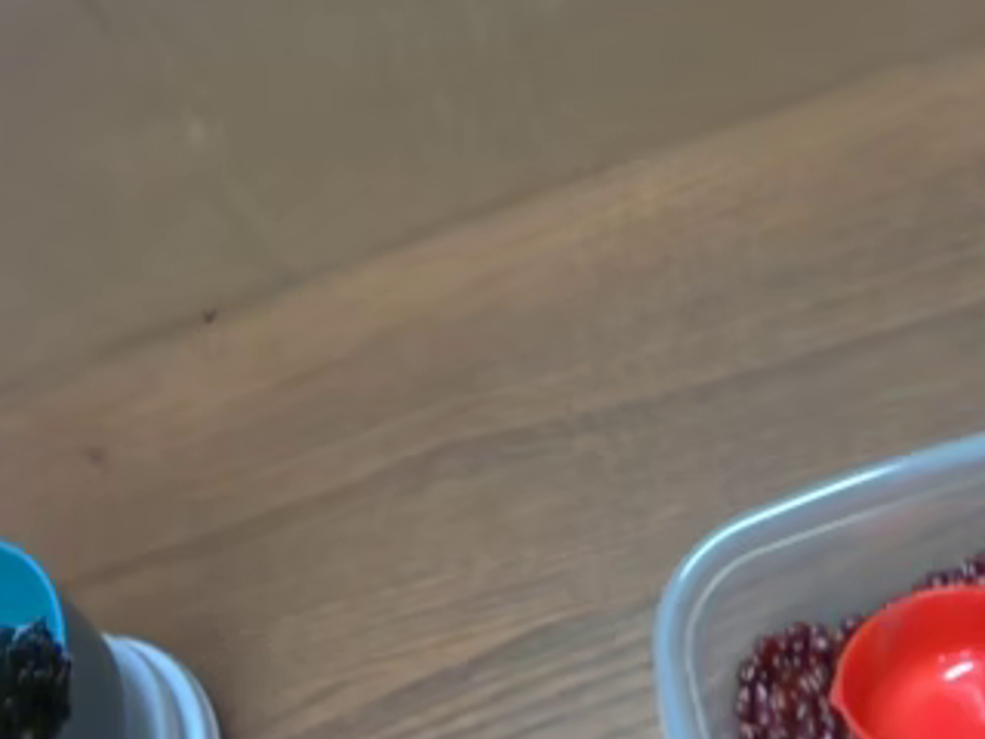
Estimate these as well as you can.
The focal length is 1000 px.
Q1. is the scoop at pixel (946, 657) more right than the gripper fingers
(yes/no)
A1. Yes

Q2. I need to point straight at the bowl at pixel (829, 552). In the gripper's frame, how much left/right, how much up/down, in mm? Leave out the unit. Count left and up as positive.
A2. -81, -121

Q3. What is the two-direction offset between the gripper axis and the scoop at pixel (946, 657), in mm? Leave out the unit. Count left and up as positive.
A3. -113, -142

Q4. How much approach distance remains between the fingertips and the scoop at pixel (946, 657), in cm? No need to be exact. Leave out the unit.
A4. 15

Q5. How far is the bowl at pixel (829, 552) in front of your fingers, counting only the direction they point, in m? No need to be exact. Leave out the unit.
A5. 0.18

